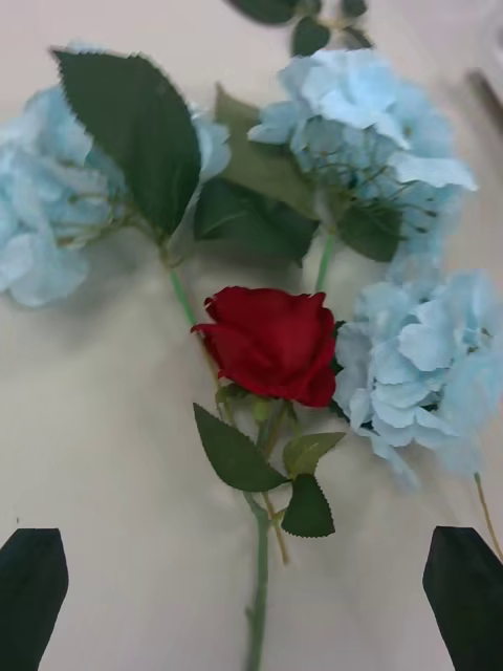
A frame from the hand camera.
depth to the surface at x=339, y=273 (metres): 0.324
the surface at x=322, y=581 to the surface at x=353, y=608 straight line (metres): 0.030
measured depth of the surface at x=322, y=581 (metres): 0.267
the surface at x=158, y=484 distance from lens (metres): 0.246
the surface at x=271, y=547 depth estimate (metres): 0.260
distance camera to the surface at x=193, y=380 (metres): 0.267
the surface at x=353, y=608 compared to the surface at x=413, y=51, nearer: surface at x=353, y=608
